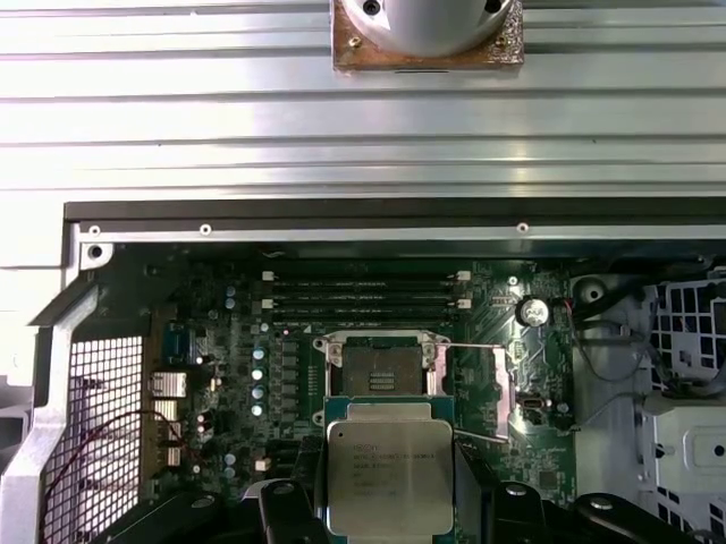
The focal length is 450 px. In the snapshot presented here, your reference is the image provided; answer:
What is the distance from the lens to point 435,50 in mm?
359

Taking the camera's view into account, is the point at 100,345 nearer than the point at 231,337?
Yes

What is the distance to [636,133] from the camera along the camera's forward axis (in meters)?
0.364

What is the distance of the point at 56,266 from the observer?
197 millimetres

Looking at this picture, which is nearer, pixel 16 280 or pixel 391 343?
pixel 16 280

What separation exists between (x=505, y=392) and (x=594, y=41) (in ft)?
0.981

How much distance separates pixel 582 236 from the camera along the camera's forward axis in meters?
0.192

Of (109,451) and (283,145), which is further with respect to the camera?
(283,145)

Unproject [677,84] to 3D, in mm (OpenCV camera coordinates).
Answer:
(259, -159, 366)

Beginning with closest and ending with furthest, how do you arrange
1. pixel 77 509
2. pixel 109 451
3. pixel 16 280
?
1. pixel 16 280
2. pixel 77 509
3. pixel 109 451

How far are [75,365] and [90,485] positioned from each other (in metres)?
0.070

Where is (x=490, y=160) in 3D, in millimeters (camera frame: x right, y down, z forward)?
(104, -96, 366)

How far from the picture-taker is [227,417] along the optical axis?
335mm

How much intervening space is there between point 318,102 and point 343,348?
0.669ft

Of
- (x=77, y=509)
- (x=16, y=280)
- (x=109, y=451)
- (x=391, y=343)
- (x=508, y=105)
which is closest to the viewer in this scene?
(x=16, y=280)

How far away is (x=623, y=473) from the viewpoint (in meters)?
0.340

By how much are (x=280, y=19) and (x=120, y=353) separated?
295mm

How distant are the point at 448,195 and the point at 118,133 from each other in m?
0.282

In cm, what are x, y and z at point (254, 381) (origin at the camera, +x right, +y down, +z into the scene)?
(-8.1, 7.8, 33.6)

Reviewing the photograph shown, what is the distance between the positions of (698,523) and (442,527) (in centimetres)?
25.6

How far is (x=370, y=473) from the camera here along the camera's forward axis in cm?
14.8

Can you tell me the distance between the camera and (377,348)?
0.335m

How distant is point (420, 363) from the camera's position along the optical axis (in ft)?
1.090
